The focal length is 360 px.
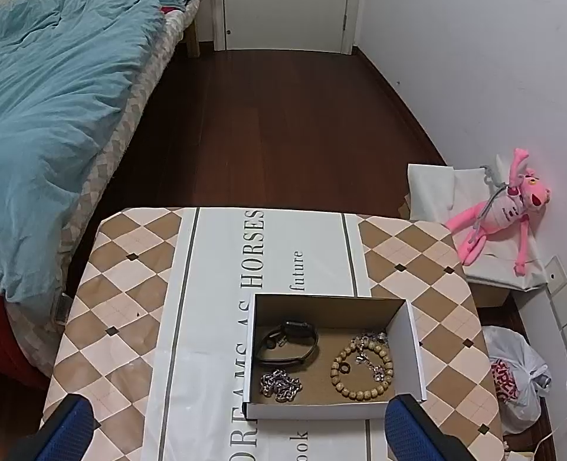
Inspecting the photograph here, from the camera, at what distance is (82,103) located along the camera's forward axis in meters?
0.580

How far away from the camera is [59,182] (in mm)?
475

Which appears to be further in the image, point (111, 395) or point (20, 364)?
point (20, 364)

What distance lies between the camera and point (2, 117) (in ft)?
1.934

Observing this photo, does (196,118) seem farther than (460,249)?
Yes

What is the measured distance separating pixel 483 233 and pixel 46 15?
1.983 metres

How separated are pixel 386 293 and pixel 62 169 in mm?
513

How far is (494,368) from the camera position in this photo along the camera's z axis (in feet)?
2.283

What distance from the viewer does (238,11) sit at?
6.629ft

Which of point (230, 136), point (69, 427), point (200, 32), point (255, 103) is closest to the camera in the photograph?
point (69, 427)

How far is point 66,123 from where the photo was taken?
51.8 cm

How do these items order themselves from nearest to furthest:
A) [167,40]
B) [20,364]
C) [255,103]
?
[20,364] → [167,40] → [255,103]

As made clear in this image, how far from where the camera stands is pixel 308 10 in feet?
6.741

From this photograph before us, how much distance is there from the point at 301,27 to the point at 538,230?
1.956 meters

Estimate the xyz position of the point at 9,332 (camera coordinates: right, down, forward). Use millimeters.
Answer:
(-431, 145, 434)

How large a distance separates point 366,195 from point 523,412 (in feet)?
2.908

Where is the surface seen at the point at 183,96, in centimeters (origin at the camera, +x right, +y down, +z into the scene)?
(-49.0, -70.7, 173.2)

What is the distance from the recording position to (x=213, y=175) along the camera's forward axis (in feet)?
4.265

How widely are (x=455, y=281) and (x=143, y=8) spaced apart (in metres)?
1.307

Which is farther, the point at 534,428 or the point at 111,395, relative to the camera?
the point at 534,428

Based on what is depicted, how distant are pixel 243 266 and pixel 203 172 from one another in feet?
2.955

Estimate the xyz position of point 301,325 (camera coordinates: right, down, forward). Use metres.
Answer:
(0.021, 0.104, 0.390)

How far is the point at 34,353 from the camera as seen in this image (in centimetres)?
45.3
